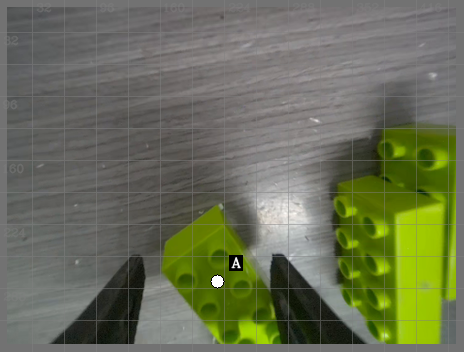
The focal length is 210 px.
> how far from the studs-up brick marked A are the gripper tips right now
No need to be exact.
Distance is 14 mm.
